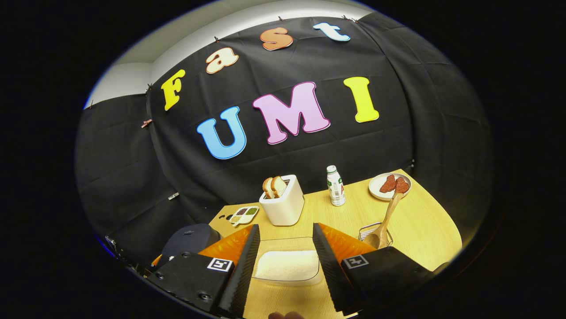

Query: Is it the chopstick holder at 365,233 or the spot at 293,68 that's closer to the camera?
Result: chopstick holder at 365,233
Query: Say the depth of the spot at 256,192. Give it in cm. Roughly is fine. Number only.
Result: 88
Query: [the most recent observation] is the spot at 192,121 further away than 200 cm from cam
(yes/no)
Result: no
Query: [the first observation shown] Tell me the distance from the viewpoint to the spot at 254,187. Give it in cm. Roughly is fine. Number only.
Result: 87
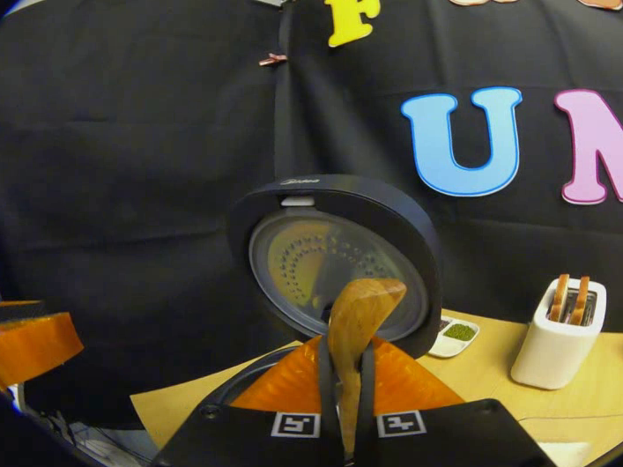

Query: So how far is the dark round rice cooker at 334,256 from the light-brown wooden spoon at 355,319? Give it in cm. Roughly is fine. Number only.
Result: 16
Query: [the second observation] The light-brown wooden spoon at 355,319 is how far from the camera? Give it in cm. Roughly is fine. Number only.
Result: 11
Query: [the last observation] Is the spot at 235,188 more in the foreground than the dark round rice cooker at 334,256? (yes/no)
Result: no
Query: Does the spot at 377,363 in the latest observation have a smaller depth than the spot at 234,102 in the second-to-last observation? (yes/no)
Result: yes
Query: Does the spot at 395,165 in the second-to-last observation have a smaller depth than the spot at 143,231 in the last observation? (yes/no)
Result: yes
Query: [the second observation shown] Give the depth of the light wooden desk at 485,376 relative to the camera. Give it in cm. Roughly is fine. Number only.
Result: 40
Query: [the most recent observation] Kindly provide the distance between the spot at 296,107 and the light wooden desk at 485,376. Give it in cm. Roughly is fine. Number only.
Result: 98
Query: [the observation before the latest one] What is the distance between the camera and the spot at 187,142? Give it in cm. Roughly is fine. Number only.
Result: 78
